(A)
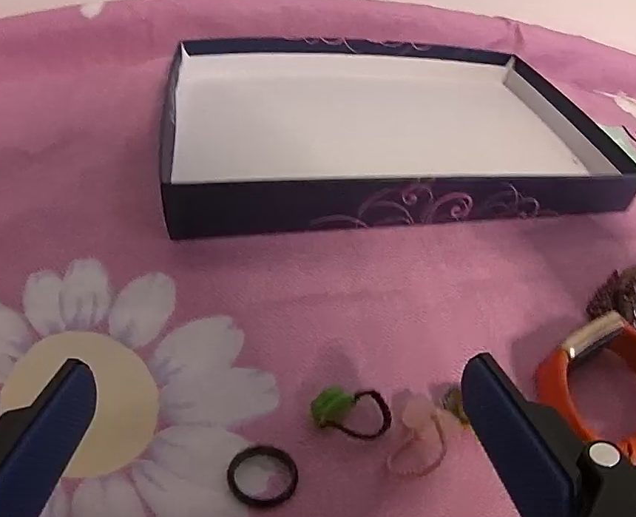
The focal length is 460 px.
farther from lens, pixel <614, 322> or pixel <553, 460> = pixel <614, 322>
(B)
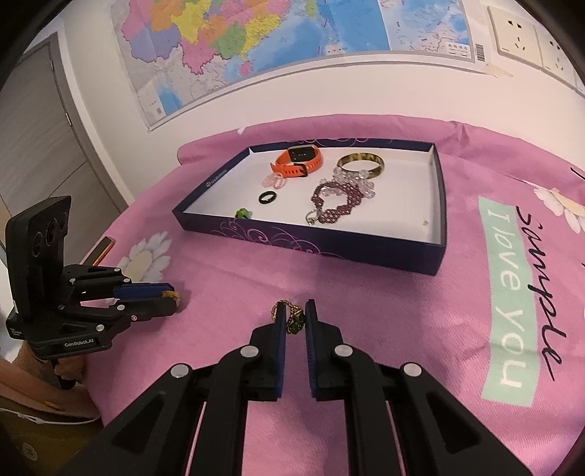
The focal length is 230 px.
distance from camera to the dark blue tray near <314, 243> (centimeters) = 17.7
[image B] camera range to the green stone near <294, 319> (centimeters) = 12.3
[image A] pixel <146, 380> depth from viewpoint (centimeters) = 15.2
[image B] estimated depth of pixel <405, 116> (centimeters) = 28.0
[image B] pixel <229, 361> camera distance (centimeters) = 7.2
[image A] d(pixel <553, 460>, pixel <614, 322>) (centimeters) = 12.5
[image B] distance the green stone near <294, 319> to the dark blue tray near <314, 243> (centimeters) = 7.2
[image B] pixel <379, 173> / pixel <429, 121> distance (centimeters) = 15.5
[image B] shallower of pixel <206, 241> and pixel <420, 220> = pixel <420, 220>
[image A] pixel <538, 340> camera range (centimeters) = 18.5
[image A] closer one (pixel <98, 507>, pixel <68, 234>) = pixel <98, 507>
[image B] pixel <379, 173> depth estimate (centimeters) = 24.2
